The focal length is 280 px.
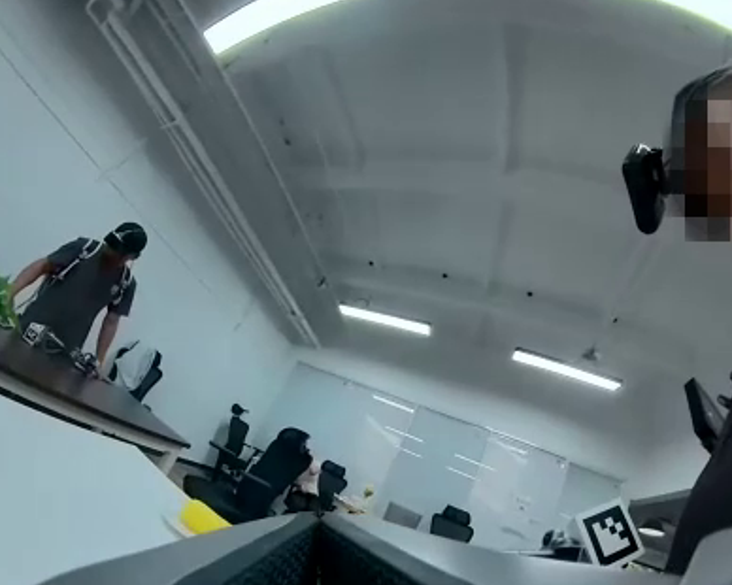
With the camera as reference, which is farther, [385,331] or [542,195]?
[385,331]

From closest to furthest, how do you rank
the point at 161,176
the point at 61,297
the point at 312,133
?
the point at 61,297 < the point at 161,176 < the point at 312,133

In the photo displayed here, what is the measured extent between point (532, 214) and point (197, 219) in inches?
146.10

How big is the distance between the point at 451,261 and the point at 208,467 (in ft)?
14.940

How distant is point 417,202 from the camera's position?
11.234 ft

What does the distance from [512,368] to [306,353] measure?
11.146ft

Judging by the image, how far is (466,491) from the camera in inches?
119.98

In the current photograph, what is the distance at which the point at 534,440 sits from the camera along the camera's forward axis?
131.39 inches

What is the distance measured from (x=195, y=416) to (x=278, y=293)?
6.939ft

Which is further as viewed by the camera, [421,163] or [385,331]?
[385,331]

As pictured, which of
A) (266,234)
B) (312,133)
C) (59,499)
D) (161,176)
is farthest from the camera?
(266,234)

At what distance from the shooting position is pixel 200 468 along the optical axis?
3.119 metres

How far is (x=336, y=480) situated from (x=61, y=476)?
11.415 ft

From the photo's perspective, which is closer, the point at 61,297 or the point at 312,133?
the point at 61,297

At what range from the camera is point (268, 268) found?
3570 mm

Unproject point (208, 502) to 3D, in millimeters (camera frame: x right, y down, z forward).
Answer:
(-919, 1220, 1210)

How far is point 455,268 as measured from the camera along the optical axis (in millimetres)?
3871

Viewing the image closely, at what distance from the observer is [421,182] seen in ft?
10.549

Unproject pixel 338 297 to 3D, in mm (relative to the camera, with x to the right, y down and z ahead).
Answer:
(-465, 73, 4973)

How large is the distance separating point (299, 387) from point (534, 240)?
155.77 inches

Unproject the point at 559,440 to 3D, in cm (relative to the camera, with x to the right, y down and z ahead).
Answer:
(273.3, 182.3, 326.9)

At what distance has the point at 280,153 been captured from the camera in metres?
3.465

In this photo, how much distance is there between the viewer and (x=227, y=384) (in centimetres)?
370.0
